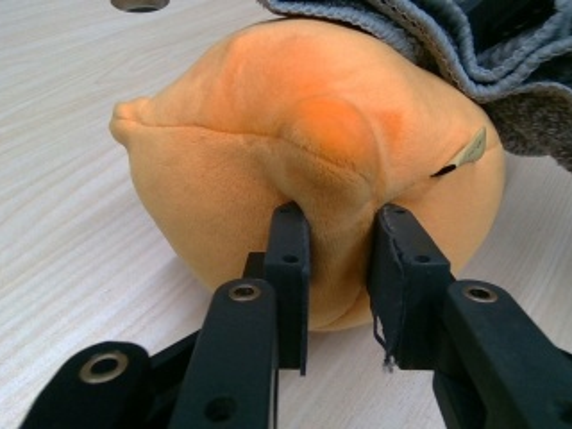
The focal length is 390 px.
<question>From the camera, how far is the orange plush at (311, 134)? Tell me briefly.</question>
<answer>3 inches.</answer>
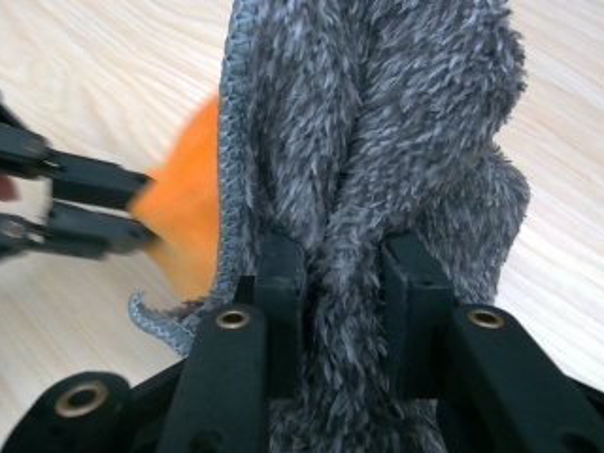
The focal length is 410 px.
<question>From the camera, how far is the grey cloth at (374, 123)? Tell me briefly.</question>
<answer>3 inches.</answer>
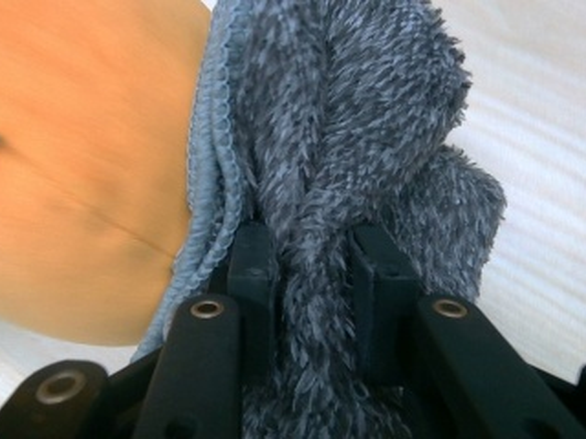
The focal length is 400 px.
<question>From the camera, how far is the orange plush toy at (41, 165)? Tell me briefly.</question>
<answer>4 inches.</answer>
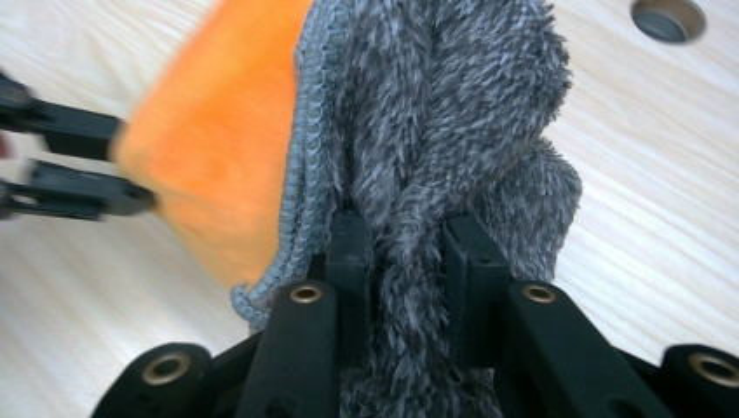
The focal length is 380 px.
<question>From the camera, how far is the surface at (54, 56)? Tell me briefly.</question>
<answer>10 inches.</answer>
